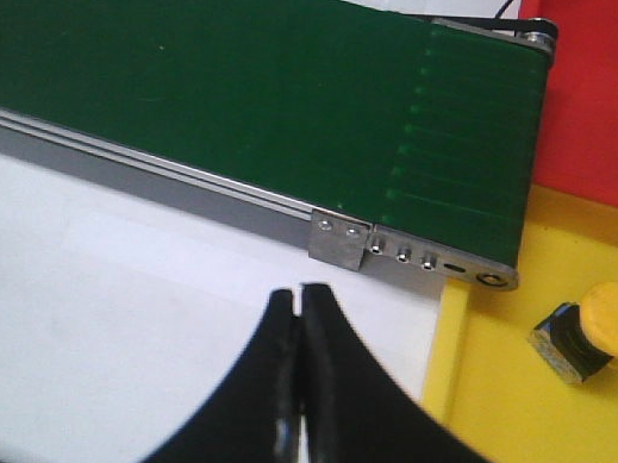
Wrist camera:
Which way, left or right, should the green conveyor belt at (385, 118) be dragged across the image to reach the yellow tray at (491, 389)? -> right
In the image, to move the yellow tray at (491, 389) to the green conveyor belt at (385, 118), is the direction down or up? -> up
